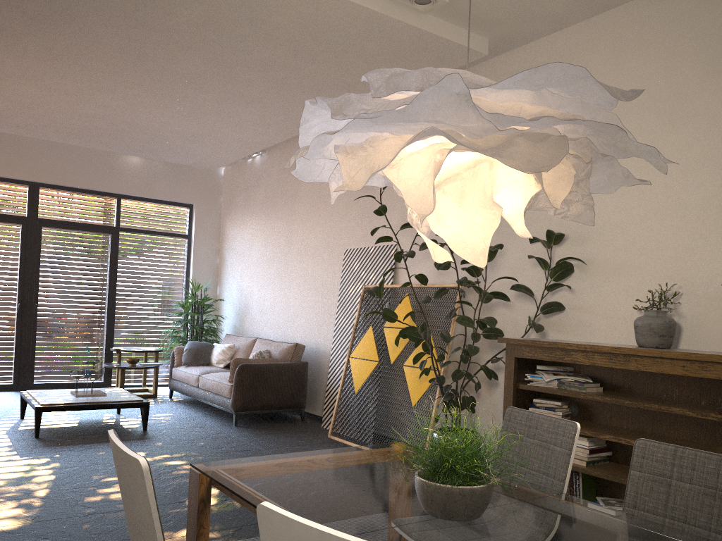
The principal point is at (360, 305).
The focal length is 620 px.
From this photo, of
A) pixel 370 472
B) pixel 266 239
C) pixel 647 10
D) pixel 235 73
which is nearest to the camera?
pixel 370 472

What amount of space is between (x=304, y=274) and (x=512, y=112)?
640 centimetres

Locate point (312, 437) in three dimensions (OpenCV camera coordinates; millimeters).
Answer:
(-497, 1362, 6424)

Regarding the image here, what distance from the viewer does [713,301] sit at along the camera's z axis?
3778 millimetres

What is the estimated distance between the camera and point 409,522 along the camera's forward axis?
1768mm

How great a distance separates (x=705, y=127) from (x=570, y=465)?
2.63 m

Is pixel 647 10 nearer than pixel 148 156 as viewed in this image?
Yes

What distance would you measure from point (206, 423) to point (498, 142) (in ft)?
19.6

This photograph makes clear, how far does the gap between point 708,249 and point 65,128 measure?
726 cm

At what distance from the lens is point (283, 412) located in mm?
7871

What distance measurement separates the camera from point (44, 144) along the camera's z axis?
28.5 ft

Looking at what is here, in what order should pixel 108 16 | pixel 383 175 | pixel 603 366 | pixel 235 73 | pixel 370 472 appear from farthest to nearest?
1. pixel 235 73
2. pixel 108 16
3. pixel 603 366
4. pixel 370 472
5. pixel 383 175

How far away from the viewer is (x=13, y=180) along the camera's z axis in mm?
8553

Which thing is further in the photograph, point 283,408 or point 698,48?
point 283,408

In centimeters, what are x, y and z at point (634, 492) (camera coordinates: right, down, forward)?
(92, 63, 209)

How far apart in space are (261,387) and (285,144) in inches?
136

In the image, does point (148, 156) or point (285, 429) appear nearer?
point (285, 429)

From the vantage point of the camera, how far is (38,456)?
5129 millimetres

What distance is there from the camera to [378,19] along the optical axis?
4495 millimetres

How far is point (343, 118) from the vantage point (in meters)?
1.45

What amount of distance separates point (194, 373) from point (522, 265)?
4.62m

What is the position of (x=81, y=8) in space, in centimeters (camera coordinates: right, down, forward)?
(-204, -216, 455)

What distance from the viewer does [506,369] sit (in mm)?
4539
